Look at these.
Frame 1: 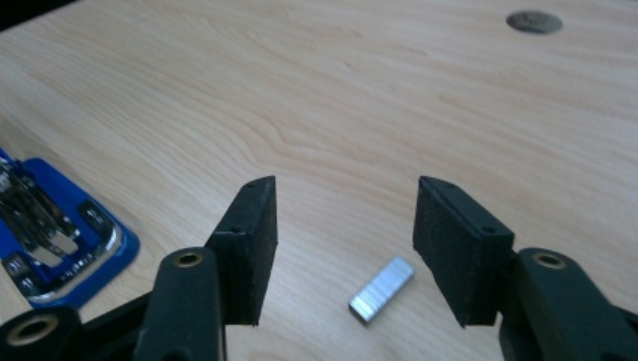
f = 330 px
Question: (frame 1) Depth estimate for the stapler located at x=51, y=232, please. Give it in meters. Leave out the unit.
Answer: 0.170

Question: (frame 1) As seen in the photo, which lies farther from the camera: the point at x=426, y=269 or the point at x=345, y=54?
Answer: point at x=345, y=54

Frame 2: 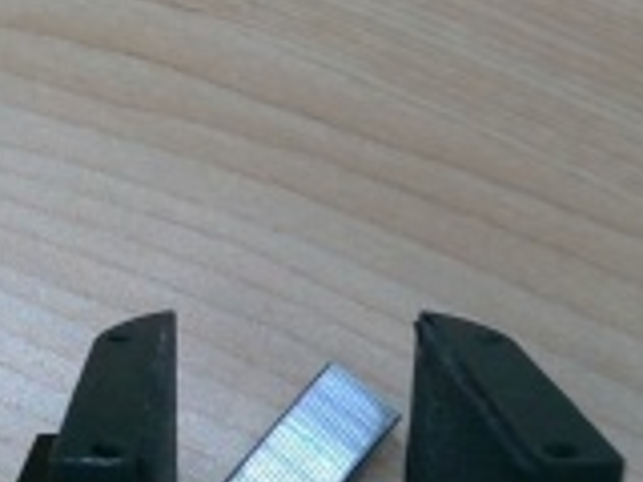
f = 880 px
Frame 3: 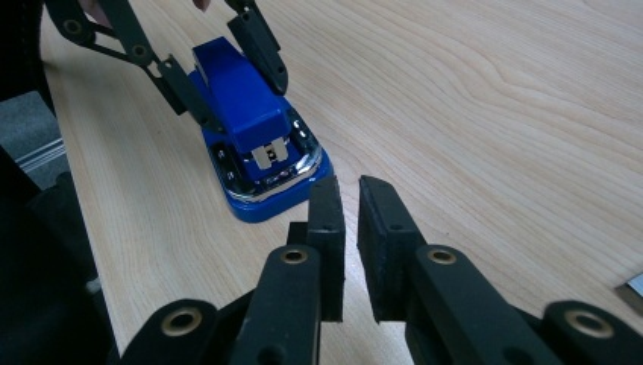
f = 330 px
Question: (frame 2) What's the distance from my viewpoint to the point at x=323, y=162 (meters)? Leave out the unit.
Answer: 0.148

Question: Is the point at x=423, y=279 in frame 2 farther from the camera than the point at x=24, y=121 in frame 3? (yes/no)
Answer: No

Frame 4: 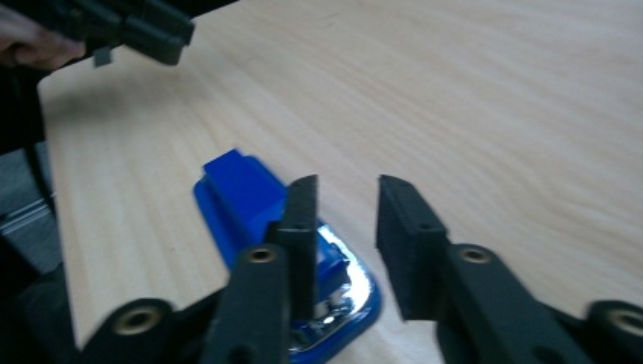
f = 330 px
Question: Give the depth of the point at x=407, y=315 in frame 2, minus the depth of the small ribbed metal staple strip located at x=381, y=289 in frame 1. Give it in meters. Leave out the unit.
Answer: -0.024

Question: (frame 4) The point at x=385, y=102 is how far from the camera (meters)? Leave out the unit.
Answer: 0.262

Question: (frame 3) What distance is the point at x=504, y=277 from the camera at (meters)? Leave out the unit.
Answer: 0.136

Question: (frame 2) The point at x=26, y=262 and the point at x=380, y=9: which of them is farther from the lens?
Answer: point at x=380, y=9

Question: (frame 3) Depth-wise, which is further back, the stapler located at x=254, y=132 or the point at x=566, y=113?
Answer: point at x=566, y=113

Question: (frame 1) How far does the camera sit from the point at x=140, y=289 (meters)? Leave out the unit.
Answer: 0.177

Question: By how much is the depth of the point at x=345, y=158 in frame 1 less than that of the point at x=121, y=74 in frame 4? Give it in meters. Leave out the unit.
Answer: 0.132

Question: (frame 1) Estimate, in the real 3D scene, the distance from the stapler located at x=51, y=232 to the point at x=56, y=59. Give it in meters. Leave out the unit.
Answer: 0.292

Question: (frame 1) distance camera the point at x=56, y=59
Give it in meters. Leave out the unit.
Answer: 0.360

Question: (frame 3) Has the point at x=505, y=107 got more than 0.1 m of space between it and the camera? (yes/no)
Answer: Yes

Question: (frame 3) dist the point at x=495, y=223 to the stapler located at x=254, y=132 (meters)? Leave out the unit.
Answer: 0.115

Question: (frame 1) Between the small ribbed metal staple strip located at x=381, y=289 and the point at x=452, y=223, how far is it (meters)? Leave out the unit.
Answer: 0.089

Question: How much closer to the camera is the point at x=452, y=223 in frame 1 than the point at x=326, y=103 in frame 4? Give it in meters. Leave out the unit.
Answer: 0.191

